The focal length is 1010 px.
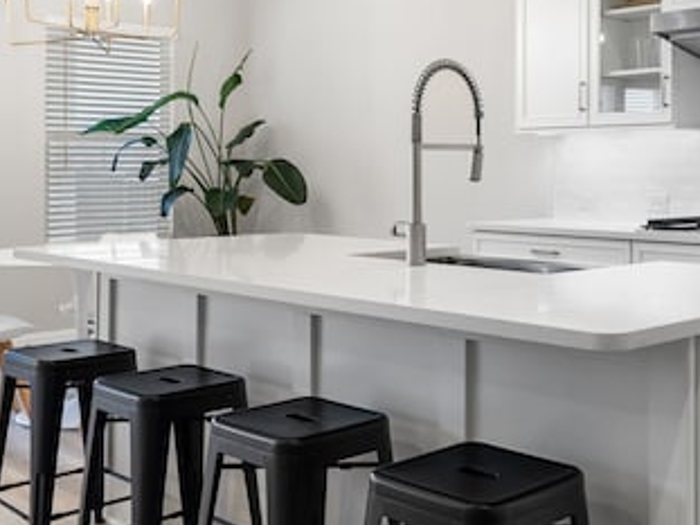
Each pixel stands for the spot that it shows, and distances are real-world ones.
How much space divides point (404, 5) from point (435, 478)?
457 centimetres

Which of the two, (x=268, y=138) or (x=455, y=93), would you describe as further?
(x=268, y=138)

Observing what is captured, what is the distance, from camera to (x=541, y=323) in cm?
176

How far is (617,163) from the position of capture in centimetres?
495

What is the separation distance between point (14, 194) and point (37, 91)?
0.66 metres

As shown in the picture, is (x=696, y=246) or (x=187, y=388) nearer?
(x=187, y=388)

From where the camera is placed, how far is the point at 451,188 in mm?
5803

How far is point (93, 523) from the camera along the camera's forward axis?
358cm

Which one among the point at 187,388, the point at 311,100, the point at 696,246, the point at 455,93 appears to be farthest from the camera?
the point at 311,100

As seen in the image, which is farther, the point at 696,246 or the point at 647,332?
the point at 696,246

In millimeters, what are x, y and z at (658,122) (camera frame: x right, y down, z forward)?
(1369, -616, 4344)

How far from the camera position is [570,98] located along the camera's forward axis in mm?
4679

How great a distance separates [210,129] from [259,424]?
513cm

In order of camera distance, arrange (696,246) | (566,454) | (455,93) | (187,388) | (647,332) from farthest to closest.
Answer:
(455,93), (696,246), (187,388), (566,454), (647,332)

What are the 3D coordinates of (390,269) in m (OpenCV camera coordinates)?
(0.11, 0.02, 2.69)

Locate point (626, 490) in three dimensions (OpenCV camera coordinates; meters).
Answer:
(0.55, 0.45, 2.00)

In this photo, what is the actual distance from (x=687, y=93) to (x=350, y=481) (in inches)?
104

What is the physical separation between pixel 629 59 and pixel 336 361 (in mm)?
2527

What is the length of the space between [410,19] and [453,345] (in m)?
4.04

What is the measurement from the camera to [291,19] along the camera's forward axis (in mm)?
6931

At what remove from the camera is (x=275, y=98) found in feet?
23.4

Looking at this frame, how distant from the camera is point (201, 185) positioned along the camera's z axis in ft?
22.3

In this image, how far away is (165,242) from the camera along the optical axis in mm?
3779
